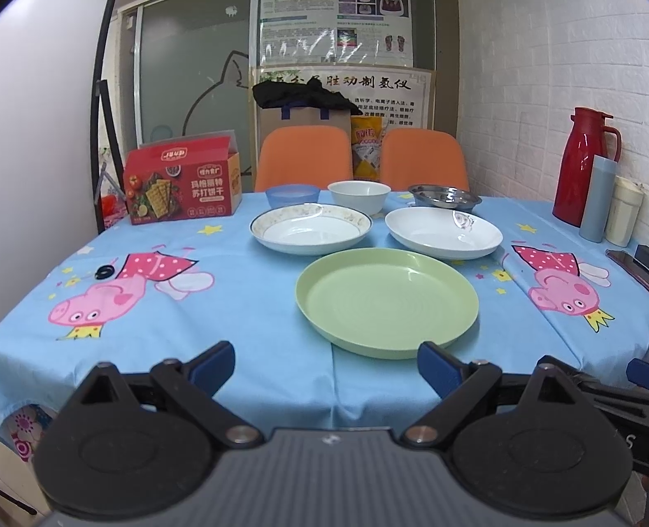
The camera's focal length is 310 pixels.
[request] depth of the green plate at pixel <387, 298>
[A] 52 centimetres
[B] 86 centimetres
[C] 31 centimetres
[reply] C
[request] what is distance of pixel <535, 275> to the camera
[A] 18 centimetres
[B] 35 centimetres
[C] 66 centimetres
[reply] B
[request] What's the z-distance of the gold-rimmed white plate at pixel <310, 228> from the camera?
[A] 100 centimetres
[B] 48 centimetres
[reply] B
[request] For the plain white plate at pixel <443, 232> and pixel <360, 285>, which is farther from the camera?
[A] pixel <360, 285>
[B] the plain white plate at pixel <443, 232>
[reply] B
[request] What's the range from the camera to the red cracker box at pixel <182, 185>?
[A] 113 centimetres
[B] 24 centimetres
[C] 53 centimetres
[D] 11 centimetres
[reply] C
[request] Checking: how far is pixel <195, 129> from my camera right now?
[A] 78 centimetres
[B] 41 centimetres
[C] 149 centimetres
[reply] C
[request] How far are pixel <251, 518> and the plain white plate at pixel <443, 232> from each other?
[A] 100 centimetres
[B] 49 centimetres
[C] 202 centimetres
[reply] B
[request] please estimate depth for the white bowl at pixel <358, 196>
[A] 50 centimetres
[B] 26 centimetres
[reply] A
